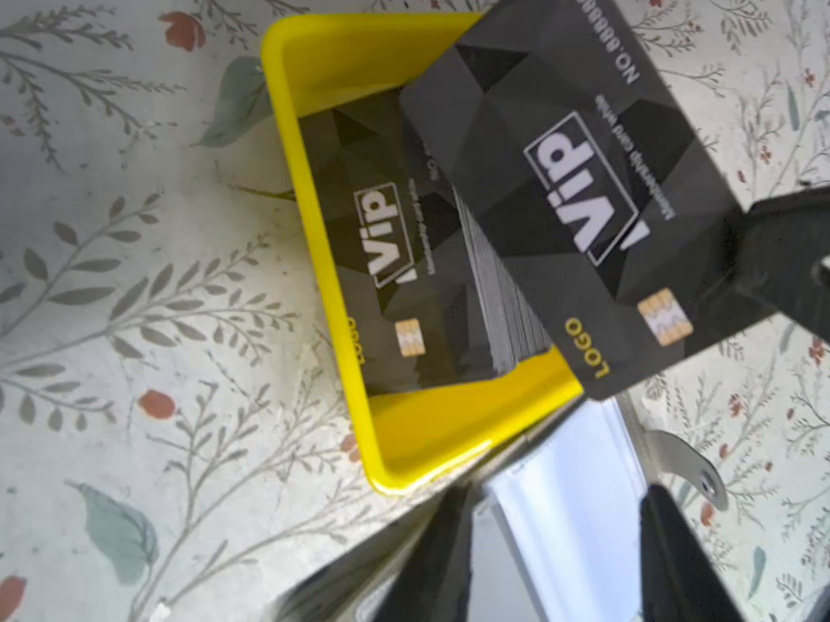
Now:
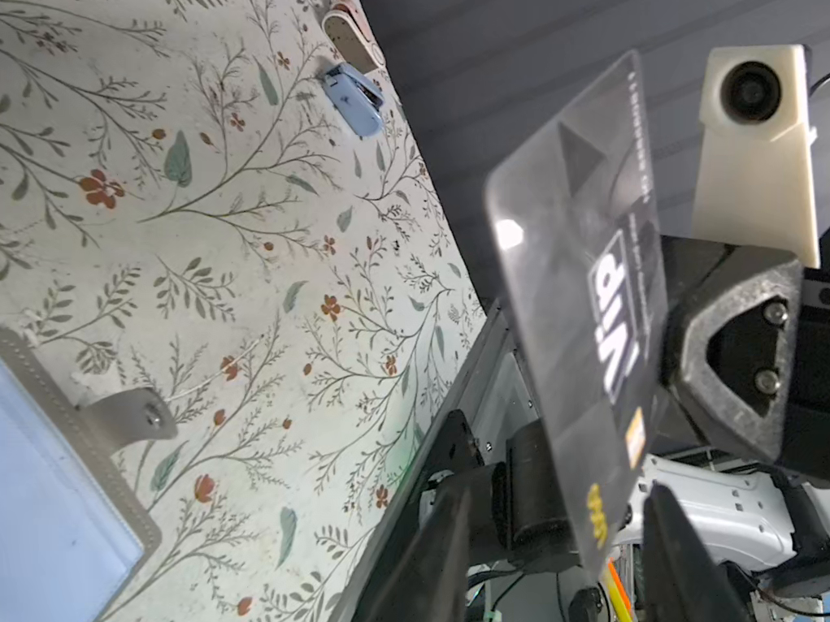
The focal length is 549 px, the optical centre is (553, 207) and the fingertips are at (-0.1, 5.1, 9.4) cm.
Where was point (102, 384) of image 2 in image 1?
[657, 410]
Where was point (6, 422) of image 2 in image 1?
[610, 439]
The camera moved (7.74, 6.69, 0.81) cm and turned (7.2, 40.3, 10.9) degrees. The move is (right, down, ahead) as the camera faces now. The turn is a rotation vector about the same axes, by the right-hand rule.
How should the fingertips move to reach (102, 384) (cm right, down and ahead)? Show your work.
Same point in image 1: (657, 410)
Lens distortion: small
Without the rotation = (657, 410) rotated by (-7.2, -40.3, -10.9) degrees = (293, 535)
Disparity in x = 293 - 102 = 191 px
Pixels from centre = 293 - 553 = -260 px
Depth = (focal length * move right - pixels from centre * move ahead) / disparity = (549 * 7.74 - (-260) * 0.81) / 191 = (4249.26 - (-210.6)) / 191 = 4459.86 / 191 = 23.4 cm
Right of the camera ~ -19.3 cm
Down from the camera ~ 7.1 cm
Offset = (right, down, depth) - fingertips = (-19.3, 7.1, 23.4) - (-0.1, 5.1, 9.4) = (-19.2, 2.0, 14.0) cm
Is that point where the fingertips would close? no
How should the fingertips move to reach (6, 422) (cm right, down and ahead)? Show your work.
Same point in image 1: (610, 439)
Lens distortion: small
Without the rotation = (610, 439) rotated by (-7.2, -40.3, -10.9) degrees = (238, 602)
Disparity in x = 238 - 6 = 232 px
Pixels from centre = 238 - 553 = -315 px
Depth = (focal length * move right - pixels from centre * move ahead) / disparity = (549 * 7.74 - (-315) * 0.81) / 232 = (4249.26 - (-255.15)) / 232 = 4504.41 / 232 = 19.4 cm
Right of the camera ~ -19.4 cm
Down from the camera ~ 7.2 cm
Offset = (right, down, depth) - fingertips = (-19.4, 7.2, 19.4) - (-0.1, 5.1, 9.4) = (-19.3, 2.1, 10.0) cm
Is that point where the fingertips would close? no
